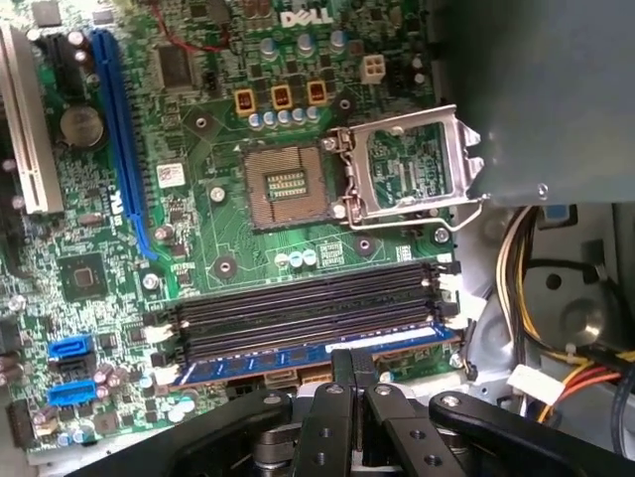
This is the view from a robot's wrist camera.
From the camera's point of view, is the ram at pixel (268, 360) more than 0.1 m away?
Yep
From the camera's point of view, is the open CPU socket at pixel (287, 189) more than 0.094 m away?
Yep
From the camera's point of view, is the spot at (147, 461) more than 0.06 m away?
Yep
